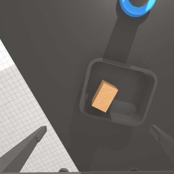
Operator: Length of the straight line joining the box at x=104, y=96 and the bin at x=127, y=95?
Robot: 9.5 cm
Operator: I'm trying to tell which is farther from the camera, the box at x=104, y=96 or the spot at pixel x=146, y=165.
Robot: the spot at pixel x=146, y=165
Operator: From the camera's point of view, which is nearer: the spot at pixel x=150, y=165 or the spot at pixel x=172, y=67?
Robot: the spot at pixel x=172, y=67
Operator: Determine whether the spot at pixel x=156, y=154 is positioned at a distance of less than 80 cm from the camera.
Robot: yes
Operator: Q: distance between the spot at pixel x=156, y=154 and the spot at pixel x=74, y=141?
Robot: 27.3 cm
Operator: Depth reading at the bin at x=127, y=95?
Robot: 36.6 cm
